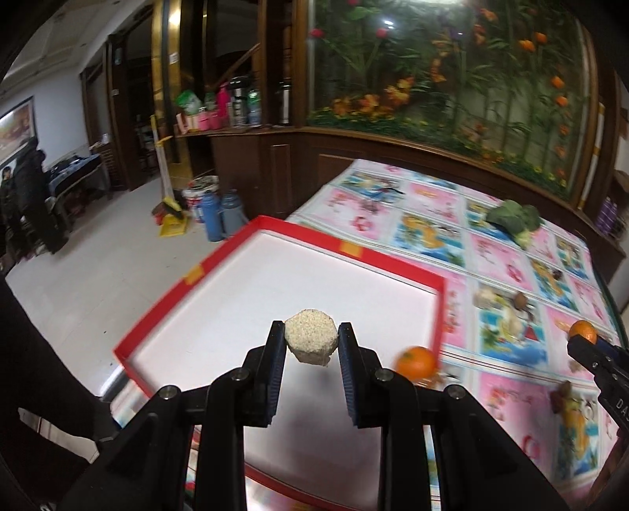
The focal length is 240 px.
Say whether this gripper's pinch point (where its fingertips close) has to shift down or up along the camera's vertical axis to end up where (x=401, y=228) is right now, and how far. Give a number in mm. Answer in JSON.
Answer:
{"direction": "up", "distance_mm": 99}

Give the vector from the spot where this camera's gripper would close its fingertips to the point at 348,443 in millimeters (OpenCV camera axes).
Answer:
(28, 101, 17)

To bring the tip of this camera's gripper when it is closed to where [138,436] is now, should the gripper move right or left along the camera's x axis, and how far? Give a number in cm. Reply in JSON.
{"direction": "left", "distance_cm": 5.0}

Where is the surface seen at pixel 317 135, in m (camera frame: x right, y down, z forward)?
(0.034, -0.749, 1.251)

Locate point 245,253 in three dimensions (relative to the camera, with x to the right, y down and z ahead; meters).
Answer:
(-0.087, -0.016, 0.308)

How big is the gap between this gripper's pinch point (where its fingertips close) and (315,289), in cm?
13.8

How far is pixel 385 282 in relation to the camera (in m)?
0.283

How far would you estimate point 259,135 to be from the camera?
49.31 inches

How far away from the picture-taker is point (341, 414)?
0.167 meters

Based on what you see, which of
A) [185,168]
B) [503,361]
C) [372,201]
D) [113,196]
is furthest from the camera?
[113,196]

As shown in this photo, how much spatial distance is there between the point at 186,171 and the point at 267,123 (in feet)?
2.945

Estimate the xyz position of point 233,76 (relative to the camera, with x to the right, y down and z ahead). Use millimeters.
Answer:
(-609, -1476, 1388)

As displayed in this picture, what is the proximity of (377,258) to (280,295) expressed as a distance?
12.5 cm

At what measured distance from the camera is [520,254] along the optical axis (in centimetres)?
34.7

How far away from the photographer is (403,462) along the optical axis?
0.041 metres

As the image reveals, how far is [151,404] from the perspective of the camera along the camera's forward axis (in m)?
0.057

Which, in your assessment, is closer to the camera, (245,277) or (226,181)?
(245,277)

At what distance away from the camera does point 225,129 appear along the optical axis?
53.93 inches

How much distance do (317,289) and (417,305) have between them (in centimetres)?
11.7

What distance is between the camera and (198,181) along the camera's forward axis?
169.4 centimetres

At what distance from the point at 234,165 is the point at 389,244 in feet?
4.612

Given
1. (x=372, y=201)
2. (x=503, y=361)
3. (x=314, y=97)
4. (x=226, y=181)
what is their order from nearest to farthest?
1. (x=503, y=361)
2. (x=372, y=201)
3. (x=314, y=97)
4. (x=226, y=181)

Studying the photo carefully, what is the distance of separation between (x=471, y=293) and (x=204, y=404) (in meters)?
0.329

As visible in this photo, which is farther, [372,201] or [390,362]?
[372,201]

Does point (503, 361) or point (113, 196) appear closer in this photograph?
point (503, 361)

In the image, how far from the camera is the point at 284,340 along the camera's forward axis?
0.374 ft

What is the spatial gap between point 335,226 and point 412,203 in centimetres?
20.4
